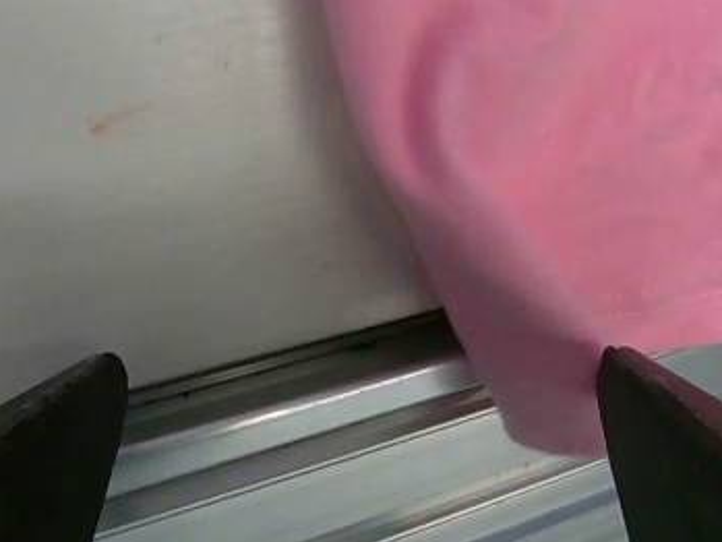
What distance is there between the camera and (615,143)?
0.171 m

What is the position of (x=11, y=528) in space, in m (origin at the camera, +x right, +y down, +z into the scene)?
(-0.045, 0.033, 0.109)

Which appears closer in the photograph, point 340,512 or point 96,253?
point 96,253

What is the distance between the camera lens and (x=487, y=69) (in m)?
0.156

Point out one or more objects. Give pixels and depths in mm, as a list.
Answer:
- metal rail (311, 445): 188 mm
- pink t-shirt (663, 42): 167 mm

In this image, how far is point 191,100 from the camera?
0.150 m

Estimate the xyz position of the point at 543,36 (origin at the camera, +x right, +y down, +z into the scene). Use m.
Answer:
(0.037, -0.047, 0.159)

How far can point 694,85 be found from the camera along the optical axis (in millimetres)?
173

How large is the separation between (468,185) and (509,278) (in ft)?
0.072

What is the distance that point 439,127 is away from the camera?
0.152 meters

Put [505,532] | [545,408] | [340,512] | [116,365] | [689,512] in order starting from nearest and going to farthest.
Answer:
1. [689,512]
2. [116,365]
3. [545,408]
4. [340,512]
5. [505,532]

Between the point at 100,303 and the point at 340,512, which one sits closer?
the point at 100,303

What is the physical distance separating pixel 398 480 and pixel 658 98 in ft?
0.360

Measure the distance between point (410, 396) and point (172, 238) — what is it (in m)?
0.069

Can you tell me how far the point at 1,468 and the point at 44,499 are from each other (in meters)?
0.015

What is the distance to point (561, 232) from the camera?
0.173 m

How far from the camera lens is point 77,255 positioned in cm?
15.4

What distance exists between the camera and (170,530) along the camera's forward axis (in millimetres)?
183
